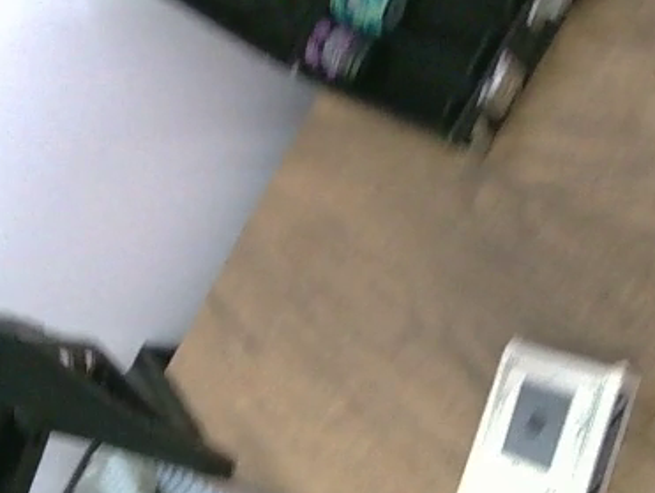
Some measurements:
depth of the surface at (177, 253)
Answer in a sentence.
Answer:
Looking through the camera, the surface at (177, 253) is about 66.5 cm away.
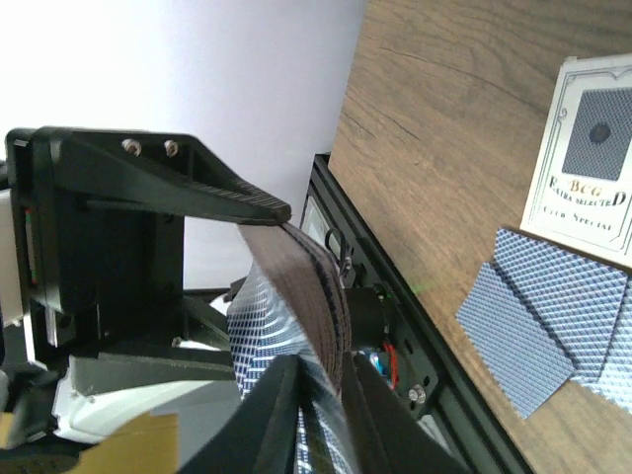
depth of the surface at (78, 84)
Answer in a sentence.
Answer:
Looking through the camera, the surface at (78, 84) is about 46.2 cm away.
